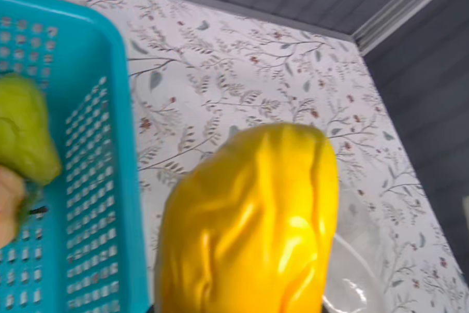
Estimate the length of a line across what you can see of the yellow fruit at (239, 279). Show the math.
Real size: about 3.6 cm
Edge pixels: (157, 273), (323, 287)
Apparent size = sqrt((323 - 157)^2 + (287 - 273)^2) = 167 px
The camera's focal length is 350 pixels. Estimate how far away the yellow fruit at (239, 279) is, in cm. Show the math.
Depth = focal length * real size / apparent size = 350 * 3.6 / 167 = 7.5 cm
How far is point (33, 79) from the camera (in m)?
0.310
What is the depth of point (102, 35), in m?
0.290
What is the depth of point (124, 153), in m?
0.249
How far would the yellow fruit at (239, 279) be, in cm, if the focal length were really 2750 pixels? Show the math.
Depth = focal length * real size / apparent size = 2750 * 3.6 / 167 = 59.3 cm
